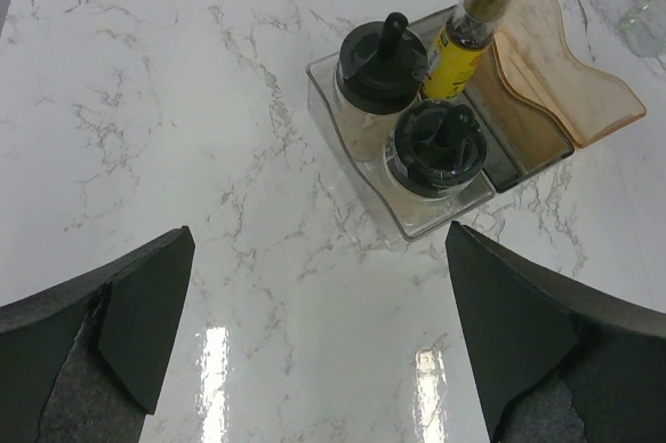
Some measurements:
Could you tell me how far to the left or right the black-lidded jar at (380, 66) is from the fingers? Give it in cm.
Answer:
4.1 centimeters right
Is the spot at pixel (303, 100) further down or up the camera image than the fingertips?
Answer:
up
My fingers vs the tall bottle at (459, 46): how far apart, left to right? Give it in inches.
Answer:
4.0 inches right
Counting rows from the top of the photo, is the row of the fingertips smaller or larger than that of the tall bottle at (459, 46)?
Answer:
larger
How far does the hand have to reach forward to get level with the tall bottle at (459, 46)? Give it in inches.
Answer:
about 8.0 inches
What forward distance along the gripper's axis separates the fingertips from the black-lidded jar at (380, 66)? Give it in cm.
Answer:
about 16.8 centimeters
